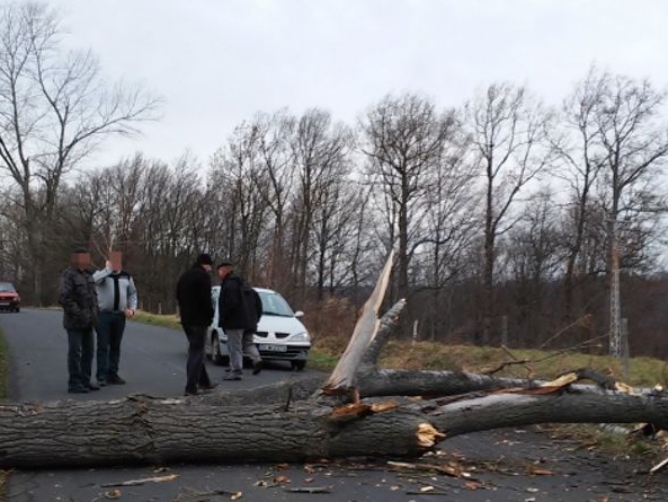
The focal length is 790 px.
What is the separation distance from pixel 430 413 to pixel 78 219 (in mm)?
54964

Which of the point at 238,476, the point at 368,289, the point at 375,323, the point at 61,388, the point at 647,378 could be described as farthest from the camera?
the point at 368,289

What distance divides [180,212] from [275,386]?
51.8 m

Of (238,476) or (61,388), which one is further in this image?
(61,388)

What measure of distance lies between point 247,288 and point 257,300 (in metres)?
0.60

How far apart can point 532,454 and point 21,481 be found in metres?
4.84

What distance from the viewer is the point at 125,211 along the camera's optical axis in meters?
53.1

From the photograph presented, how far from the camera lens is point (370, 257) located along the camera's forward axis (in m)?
55.9

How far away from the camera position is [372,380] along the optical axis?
29.1 feet

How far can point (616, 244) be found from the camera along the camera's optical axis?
149 ft

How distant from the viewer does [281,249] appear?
39.5 m

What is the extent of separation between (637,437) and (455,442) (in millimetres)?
1778

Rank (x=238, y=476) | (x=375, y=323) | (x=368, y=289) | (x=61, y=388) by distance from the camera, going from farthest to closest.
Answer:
(x=368, y=289), (x=61, y=388), (x=375, y=323), (x=238, y=476)

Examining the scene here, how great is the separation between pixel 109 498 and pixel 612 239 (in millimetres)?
45507

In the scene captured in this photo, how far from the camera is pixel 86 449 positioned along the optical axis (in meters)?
6.29

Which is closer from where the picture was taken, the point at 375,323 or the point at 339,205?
the point at 375,323

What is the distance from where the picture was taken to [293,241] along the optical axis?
48972 mm

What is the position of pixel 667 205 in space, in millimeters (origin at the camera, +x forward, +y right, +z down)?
(49557, 20364, -2699)

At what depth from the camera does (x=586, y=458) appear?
7.81m

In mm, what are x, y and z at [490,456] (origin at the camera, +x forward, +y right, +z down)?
(7626, 1510, 1985)

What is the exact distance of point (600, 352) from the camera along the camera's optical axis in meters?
32.4

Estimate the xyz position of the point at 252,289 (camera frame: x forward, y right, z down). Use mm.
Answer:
(13322, -1375, 654)
